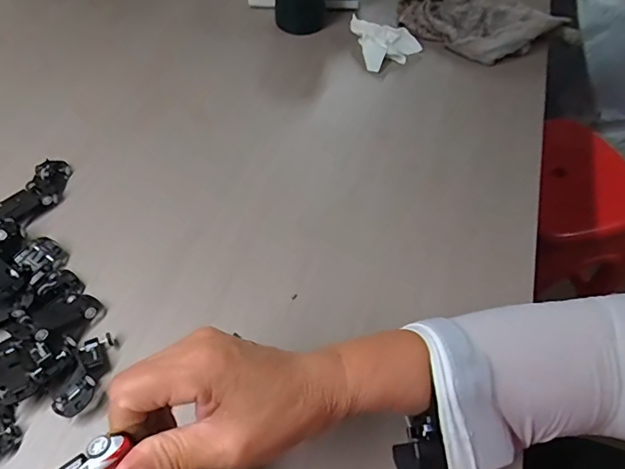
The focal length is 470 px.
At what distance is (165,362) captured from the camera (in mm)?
232

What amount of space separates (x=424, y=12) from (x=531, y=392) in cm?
52.7

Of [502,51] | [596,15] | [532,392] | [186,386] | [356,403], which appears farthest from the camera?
[596,15]

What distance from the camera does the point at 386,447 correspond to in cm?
31.4

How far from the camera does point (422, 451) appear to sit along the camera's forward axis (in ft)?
0.94

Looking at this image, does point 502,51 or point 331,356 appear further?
point 502,51

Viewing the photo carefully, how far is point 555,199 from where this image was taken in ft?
2.84

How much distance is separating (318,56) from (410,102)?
138mm

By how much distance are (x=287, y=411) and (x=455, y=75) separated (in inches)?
21.03

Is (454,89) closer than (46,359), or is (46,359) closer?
(46,359)

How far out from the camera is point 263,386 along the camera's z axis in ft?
0.78

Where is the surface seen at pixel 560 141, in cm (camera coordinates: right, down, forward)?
(44.3, -16.6, 86.8)

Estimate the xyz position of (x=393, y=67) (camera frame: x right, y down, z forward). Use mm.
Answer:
(103, -215, 617)

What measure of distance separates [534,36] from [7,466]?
27.49 inches

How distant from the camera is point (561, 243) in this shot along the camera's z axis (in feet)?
2.66

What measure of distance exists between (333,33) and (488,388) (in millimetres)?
516

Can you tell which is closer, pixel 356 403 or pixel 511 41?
pixel 356 403

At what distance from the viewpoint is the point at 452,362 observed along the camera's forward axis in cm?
28.1

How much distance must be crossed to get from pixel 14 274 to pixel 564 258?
822mm

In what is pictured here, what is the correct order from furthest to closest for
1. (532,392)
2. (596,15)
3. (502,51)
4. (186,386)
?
(596,15), (502,51), (532,392), (186,386)

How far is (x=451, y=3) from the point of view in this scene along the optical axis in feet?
2.09

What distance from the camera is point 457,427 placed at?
0.28 metres

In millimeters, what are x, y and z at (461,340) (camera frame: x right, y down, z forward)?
(91, 65, 293)
